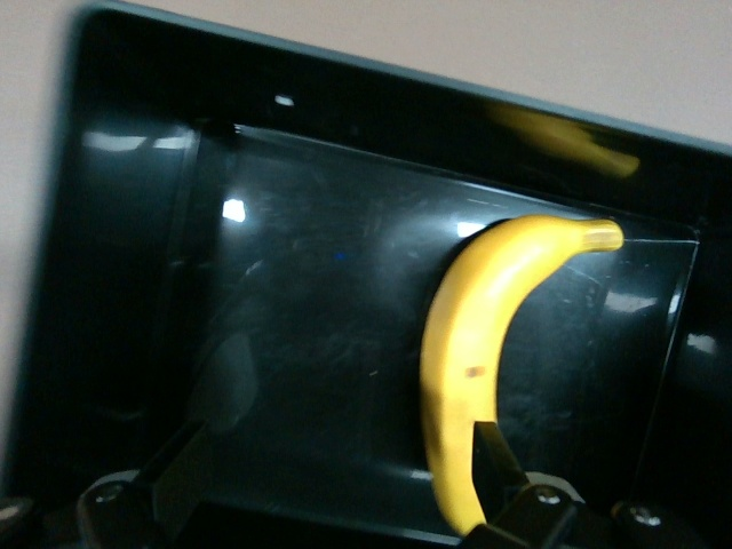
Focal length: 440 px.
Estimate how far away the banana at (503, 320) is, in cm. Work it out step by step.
Actual span ≈ 14.7 cm
Opposite edges: (430, 469), (554, 218)
Span in pixels = sqrt((554 - 430)^2 + (469 - 218)^2) = 280 px
Distance from the camera = focal length * actual span / span in pixels = 440 * 14.7 / 280 = 23.1 cm
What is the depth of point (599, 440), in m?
0.264
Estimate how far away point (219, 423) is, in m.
0.256
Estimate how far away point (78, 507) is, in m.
0.101
